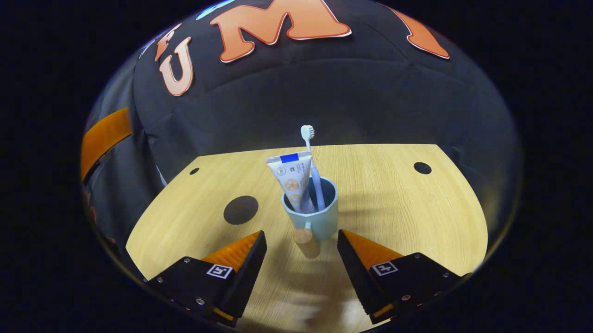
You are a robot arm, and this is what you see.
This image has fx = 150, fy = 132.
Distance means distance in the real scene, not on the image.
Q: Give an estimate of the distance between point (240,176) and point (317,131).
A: 28.3 centimeters.
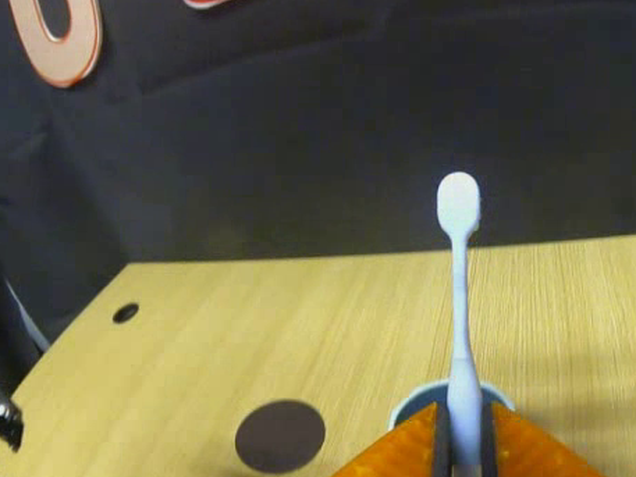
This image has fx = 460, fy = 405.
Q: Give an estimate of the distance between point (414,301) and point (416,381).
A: 11.7 centimeters.
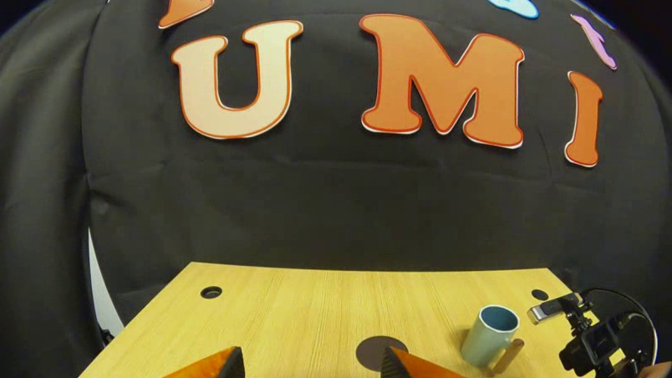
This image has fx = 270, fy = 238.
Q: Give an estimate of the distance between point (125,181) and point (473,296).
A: 93.5 centimeters.
